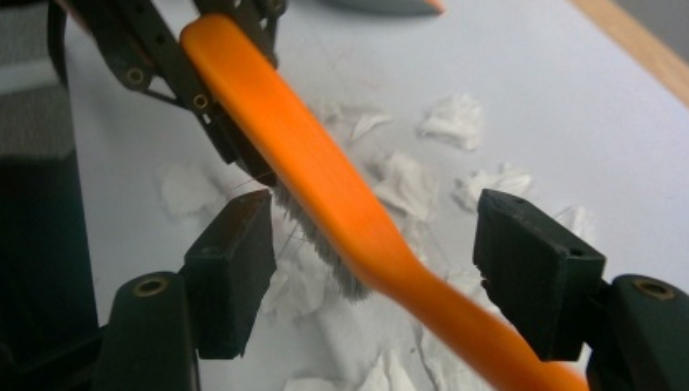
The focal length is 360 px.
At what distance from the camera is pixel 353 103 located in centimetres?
28.9

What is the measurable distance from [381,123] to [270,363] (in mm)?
185

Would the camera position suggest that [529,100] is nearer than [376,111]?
No

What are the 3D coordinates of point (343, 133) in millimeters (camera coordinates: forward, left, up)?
(272, 1, 47)

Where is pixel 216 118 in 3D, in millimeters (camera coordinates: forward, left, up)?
(134, 48, 29)

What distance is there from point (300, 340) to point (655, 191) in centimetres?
29.2

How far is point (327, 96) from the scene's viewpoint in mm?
289

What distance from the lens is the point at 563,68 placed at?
34.0cm

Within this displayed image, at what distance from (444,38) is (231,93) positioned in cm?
28.5

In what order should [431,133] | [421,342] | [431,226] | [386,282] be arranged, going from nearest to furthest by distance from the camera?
1. [386,282]
2. [421,342]
3. [431,226]
4. [431,133]

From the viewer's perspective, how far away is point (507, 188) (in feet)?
0.862

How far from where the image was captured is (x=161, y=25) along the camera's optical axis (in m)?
0.121

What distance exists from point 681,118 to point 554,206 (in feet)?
0.597

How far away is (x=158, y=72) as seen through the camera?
129 millimetres

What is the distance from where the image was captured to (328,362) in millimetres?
195

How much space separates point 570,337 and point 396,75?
0.273m

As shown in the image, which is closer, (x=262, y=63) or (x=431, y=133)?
(x=262, y=63)

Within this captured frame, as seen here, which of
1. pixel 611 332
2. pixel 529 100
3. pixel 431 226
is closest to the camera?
pixel 611 332

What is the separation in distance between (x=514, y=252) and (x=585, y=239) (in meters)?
0.215

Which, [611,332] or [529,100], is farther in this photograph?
[529,100]

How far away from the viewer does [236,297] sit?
7.1cm

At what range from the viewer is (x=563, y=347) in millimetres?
71

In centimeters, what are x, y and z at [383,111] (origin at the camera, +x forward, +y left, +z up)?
(28.7, -3.1, 6.7)
